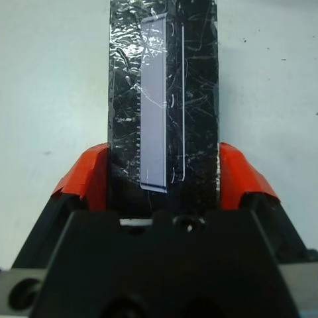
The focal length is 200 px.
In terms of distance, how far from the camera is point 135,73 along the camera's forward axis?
4.43 inches

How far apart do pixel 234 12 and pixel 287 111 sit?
9.6cm

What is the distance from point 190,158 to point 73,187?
0.057 metres

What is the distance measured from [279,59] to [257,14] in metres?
0.048

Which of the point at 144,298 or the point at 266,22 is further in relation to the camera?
the point at 266,22

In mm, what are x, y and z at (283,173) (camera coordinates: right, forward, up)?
(77, 121, -9)

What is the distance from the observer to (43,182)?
12.1 centimetres

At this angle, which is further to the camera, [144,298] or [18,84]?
[18,84]

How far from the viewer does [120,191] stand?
108mm

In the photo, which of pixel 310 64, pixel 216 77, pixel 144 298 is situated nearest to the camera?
pixel 144 298

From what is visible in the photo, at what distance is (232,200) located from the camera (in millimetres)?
91

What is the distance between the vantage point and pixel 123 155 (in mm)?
110

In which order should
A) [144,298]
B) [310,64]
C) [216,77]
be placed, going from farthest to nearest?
[310,64]
[216,77]
[144,298]

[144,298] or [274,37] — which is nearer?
[144,298]

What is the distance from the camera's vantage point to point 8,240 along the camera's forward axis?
111mm

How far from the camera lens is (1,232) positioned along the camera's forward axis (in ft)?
0.368

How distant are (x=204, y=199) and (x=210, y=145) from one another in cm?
2.9

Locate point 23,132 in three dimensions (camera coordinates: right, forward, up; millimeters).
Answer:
(-88, 132, 17)

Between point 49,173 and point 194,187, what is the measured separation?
8.8 centimetres

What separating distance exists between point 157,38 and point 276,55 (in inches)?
3.88

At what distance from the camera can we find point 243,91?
14.1cm

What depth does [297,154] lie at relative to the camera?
125 millimetres

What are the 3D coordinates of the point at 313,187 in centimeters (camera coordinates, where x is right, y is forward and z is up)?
(9.4, 11.8, -1.7)
